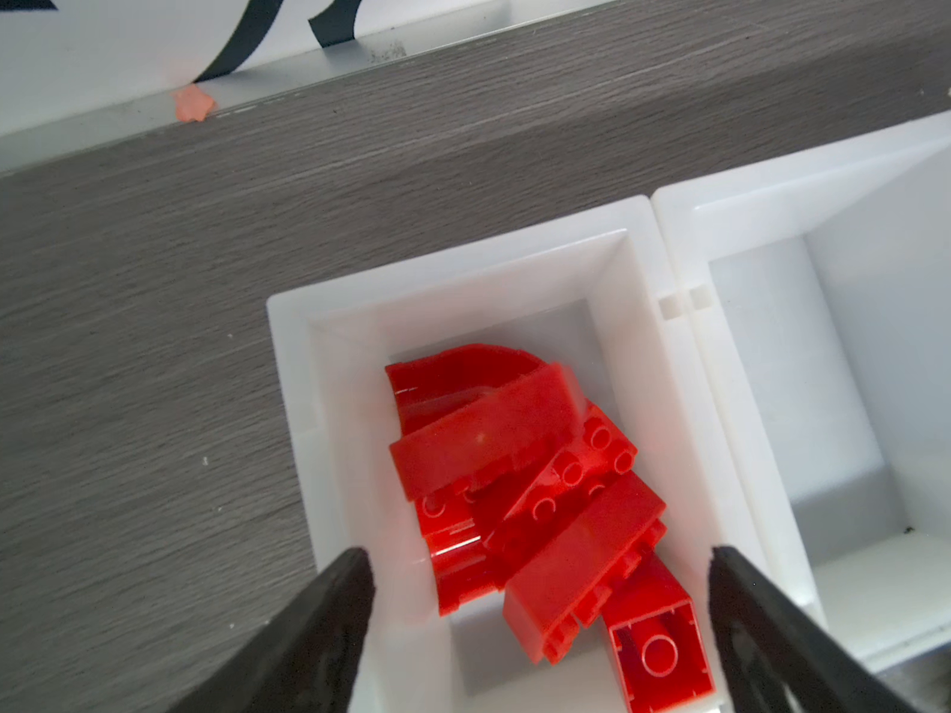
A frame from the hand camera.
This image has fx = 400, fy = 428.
Moving forward 4 cm along where it's aimed, does the hand stay short of the red lego @ (x=650, y=620)? Answer: No
tell me up or down in the wrist image to point at the red lego @ (x=650, y=620) Answer: down
Give the horizontal offset in the image from the fingertips to the red lego @ (x=650, y=620). I need it in centimeters. No need to be exact. Just the number. Positive means right. Answer: 4
